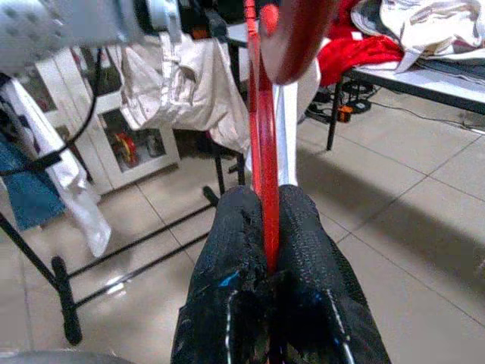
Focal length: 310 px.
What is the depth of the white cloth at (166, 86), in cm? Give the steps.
Real size ≈ 34.8 cm
Opposite edges: (124, 81), (240, 97)
Size in the image = √((240 − 124)² + (97 − 81)²) = 117 px
Depth = focal length × real size ÷ size in the image = 310 × 34.8 ÷ 117 = 92.2 cm
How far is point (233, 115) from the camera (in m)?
0.98
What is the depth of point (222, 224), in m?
0.07
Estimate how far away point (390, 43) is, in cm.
62.9
